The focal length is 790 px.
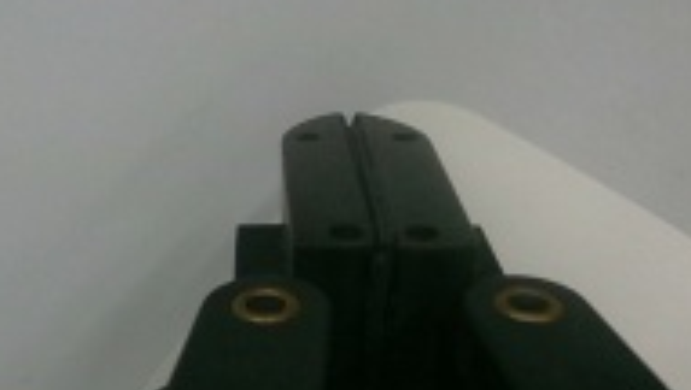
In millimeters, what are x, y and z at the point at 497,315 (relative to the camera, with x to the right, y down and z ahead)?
(14, 11, 74)

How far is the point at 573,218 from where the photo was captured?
0.383ft

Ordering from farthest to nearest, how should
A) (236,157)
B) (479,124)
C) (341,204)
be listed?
1. (236,157)
2. (479,124)
3. (341,204)

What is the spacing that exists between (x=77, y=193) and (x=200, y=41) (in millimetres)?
41

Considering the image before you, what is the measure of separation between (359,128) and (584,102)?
0.07 meters

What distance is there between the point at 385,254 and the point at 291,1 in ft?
0.33

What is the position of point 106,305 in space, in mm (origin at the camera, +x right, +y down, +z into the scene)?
(-43, 20, 137)

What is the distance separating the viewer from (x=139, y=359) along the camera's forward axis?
13.3 centimetres

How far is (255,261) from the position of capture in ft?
0.29

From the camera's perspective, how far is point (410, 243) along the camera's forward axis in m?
0.08

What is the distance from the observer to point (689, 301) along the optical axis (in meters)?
0.11

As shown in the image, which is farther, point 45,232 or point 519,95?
point 519,95

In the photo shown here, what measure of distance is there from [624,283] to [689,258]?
1.1cm

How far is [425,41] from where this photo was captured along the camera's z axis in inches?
6.56

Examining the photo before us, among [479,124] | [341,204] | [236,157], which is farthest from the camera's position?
[236,157]

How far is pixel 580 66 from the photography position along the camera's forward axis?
0.17 meters

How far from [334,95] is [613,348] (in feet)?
0.32

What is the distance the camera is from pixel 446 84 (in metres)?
0.16

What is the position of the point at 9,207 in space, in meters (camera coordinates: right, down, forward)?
(-0.063, 0.002, 0.144)

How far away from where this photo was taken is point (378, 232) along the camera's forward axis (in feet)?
0.28

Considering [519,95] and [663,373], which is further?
[519,95]

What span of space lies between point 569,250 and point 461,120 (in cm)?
2.5

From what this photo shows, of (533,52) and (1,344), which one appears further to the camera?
(533,52)
